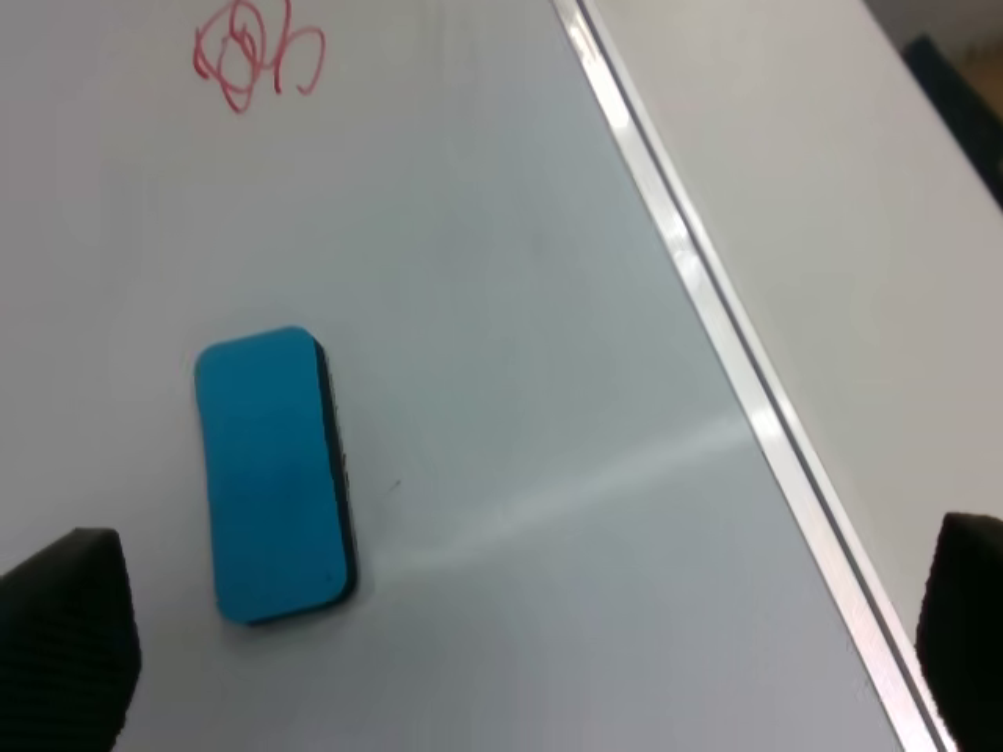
the eraser aperture needed: 5.7 cm
length estimate for the eraser: 12.4 cm
which farther the notes or the eraser: The notes
3D dist the eraser located at (275,472) to the notes located at (259,52): 24.5 cm
